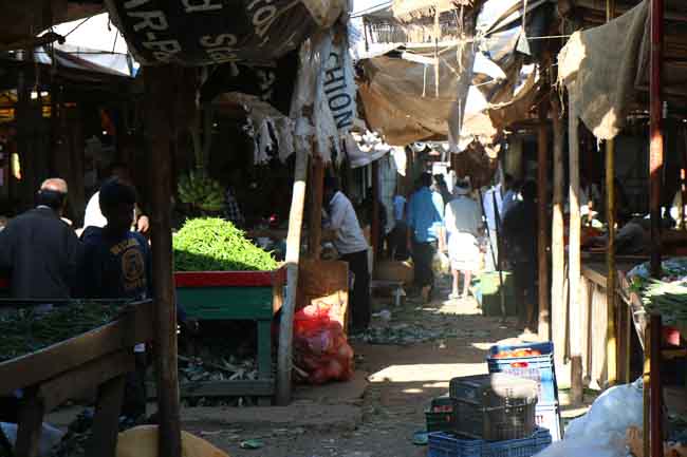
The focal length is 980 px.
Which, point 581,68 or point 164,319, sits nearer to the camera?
point 164,319

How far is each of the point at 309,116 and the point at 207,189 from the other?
14.1 ft

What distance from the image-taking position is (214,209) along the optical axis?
39.7 feet

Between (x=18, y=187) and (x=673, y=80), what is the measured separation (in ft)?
30.3

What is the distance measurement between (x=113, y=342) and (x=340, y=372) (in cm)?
584

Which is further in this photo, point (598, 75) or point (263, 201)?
point (263, 201)

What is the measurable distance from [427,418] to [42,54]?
647 cm

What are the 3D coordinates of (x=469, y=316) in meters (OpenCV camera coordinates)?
(2.07, 1.44, 16.03)

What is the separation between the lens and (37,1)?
20.4 ft

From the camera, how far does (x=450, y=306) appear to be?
56.7 ft

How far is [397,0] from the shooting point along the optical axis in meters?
9.57

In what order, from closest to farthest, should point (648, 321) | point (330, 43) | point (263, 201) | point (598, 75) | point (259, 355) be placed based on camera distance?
1. point (648, 321)
2. point (598, 75)
3. point (330, 43)
4. point (259, 355)
5. point (263, 201)

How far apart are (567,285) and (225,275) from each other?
4265 millimetres

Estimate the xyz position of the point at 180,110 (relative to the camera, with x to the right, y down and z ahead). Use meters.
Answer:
(-0.82, -0.60, 4.93)

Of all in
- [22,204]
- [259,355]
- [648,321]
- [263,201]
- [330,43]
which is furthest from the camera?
[263,201]

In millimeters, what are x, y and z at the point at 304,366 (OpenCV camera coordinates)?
(-388, 1392, 9836)

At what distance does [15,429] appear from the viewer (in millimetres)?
4734

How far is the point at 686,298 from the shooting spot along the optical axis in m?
3.93

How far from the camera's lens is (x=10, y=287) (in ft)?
26.8

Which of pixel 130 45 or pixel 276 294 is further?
pixel 276 294

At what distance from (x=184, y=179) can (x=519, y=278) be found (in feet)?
17.2

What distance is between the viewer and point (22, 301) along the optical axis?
5117 mm

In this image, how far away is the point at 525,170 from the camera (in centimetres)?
2062
